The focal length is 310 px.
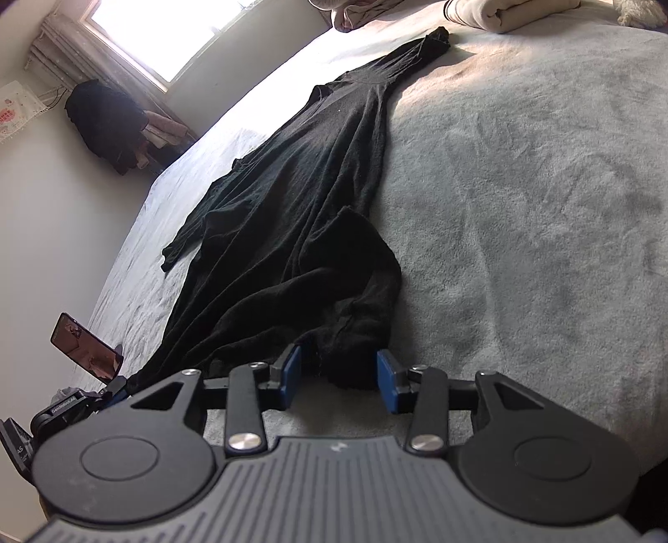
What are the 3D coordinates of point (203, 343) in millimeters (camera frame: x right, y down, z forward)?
(-107, 59, 234)

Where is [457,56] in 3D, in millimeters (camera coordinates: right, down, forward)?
(156, -274, 302)

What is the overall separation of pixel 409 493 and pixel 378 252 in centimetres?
14.5

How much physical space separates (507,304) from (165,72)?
121.80 inches

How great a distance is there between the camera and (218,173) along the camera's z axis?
67.3 centimetres

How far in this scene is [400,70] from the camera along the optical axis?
347mm

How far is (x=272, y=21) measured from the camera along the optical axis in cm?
184.4

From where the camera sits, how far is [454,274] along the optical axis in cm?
16.6

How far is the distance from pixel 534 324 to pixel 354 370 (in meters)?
0.088

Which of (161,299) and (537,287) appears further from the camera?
(161,299)

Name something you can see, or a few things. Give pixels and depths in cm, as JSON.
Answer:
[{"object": "black dress", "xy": [301, 200], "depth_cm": 31.0}, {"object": "grey bed", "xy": [522, 188], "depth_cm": 16.1}]

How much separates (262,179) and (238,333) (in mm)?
286

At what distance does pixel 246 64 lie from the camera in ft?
6.835

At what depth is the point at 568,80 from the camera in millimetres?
170

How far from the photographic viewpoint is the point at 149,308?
488 millimetres

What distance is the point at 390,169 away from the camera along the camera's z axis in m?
0.255

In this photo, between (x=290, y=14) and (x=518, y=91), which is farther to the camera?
(x=290, y=14)

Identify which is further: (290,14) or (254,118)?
(290,14)
